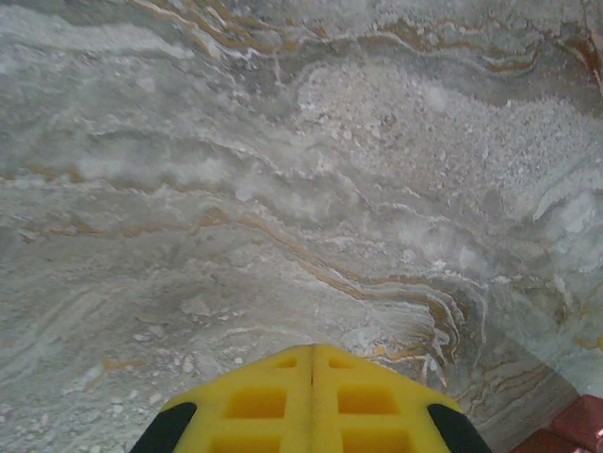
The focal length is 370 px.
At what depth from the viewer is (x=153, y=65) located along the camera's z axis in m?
0.142

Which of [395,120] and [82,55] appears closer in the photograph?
[82,55]

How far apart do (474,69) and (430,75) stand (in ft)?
0.081

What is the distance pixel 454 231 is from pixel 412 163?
1.41 inches

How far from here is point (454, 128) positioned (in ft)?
0.557

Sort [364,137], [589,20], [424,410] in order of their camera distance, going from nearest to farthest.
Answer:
1. [424,410]
2. [364,137]
3. [589,20]

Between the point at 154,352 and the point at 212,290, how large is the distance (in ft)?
0.098

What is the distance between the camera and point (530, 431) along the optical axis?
166mm

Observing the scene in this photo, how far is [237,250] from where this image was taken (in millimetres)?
143

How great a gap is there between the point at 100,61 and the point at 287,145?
0.252ft

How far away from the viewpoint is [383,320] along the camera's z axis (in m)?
0.154

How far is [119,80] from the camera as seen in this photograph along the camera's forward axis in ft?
0.454

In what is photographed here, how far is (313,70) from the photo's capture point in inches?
6.16

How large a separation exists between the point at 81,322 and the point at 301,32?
0.142 meters

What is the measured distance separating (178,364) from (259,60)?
12.3 centimetres

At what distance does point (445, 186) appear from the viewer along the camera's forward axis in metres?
0.166

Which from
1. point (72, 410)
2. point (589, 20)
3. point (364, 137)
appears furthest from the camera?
point (589, 20)

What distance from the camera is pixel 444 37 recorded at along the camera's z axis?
0.567 feet

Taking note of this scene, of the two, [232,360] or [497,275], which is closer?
[232,360]

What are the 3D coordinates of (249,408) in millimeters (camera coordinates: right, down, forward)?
(-11, 34, 69)

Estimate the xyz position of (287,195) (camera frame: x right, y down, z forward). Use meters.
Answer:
(-0.007, -0.013, 0.149)

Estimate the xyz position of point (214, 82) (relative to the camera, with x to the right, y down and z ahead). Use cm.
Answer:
(-3.6, -5.7, 14.6)

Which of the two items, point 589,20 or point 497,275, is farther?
point 589,20
